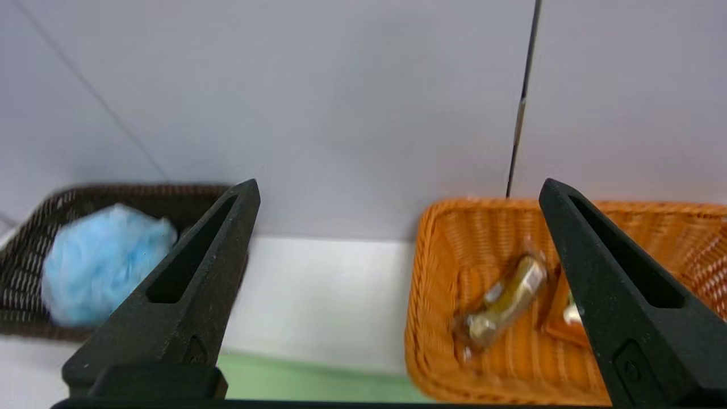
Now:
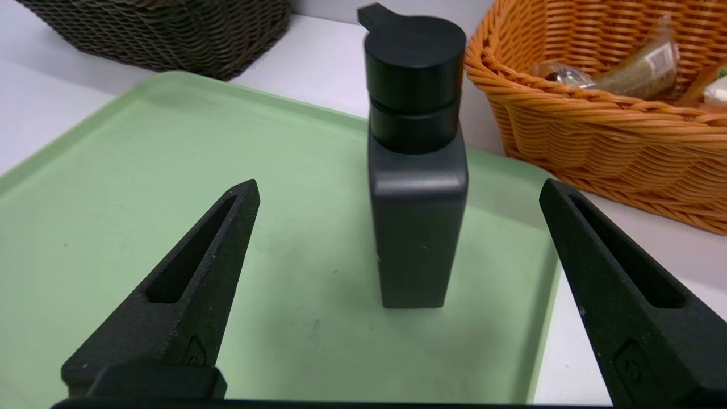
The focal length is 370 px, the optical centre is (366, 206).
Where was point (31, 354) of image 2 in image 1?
out of view
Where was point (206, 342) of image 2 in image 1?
on the gripper
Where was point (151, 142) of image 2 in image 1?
out of view
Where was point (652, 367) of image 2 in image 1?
on the gripper
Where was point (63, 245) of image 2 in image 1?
out of view
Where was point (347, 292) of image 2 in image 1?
out of view
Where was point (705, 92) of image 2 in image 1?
[564, 315]
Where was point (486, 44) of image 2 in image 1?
[416, 338]
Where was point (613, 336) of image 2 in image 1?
on the gripper
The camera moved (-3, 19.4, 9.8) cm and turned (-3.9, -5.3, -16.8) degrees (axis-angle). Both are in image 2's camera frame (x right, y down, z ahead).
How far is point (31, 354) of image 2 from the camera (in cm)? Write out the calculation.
In image 1: out of view, so can't triangulate
Depth: about 19.8 cm
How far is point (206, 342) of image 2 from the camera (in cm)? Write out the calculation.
In image 1: it moves with the camera, so can't triangulate
Depth: about 7.6 cm
